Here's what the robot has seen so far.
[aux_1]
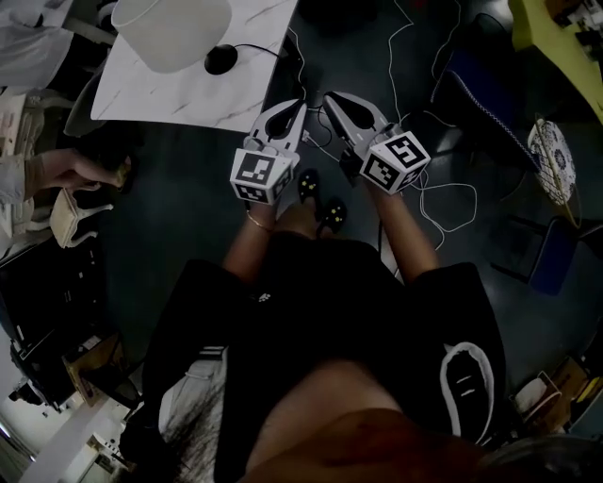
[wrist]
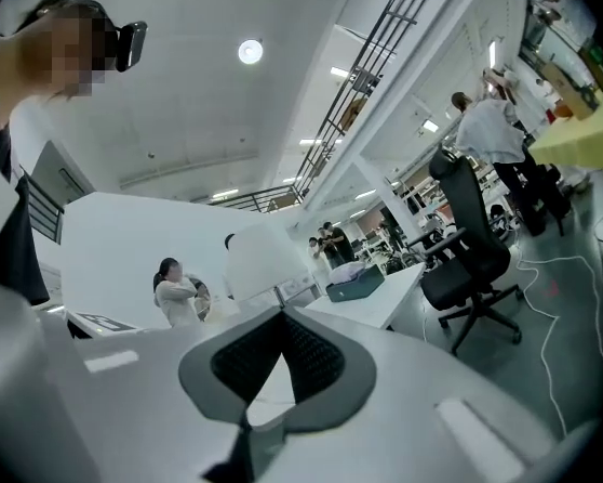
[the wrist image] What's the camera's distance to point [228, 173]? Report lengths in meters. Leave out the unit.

6.13

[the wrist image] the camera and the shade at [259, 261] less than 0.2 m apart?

No.

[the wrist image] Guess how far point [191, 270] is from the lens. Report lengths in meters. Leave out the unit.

1.92

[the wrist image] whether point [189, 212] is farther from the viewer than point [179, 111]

No.

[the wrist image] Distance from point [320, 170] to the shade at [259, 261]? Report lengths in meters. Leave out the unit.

4.66

